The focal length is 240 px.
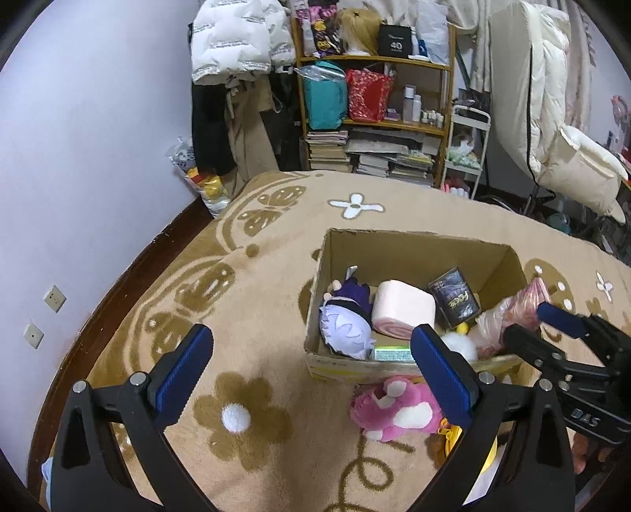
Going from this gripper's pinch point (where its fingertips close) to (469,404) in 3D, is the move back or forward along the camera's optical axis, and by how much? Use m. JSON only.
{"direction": "back", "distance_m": 0.077}

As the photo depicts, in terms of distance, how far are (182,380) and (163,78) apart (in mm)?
1309

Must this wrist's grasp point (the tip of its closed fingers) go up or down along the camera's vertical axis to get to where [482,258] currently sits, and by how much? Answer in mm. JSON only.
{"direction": "up", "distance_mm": 33}

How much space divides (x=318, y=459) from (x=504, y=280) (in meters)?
0.310

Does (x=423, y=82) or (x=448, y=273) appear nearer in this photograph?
(x=448, y=273)

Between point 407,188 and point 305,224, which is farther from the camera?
point 407,188

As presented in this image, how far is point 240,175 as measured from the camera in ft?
3.783

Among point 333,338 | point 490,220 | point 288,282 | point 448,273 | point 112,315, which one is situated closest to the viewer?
point 333,338

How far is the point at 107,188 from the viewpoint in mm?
730

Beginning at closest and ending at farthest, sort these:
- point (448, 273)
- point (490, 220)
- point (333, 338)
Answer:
point (333, 338)
point (448, 273)
point (490, 220)

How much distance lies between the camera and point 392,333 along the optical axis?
0.898ft

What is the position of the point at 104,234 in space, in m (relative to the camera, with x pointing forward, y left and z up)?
(0.771, 0.906, 0.097)

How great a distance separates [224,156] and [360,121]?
65.0 cm

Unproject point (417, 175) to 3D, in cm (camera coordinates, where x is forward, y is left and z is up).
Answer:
(111.3, -53.9, 42.0)

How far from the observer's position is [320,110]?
37.37 inches

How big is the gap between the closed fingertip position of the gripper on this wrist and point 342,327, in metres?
0.123

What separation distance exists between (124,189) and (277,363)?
1.049 m

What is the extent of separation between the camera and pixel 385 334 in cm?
28.6

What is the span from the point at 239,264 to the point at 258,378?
0.193 meters

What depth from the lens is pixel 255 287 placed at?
1.175 ft

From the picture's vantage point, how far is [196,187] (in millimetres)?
1106

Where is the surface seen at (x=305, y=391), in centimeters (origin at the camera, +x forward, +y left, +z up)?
(25.2, 0.7, -15.6)

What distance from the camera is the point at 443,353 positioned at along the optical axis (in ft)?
0.261

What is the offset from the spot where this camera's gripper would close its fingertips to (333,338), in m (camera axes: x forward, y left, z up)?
(0.111, -0.023, -0.049)

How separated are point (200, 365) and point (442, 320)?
289mm

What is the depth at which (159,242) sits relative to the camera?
1082mm

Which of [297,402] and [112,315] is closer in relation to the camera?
[297,402]
